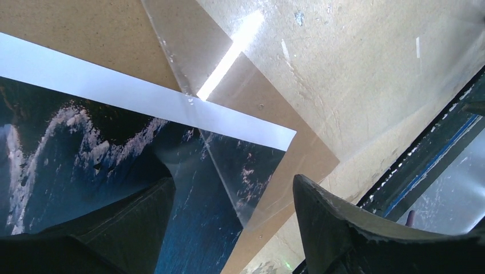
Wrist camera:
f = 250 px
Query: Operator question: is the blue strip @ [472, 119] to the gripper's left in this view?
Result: No.
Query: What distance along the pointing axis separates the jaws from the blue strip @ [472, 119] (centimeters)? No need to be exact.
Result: 16 centimeters.
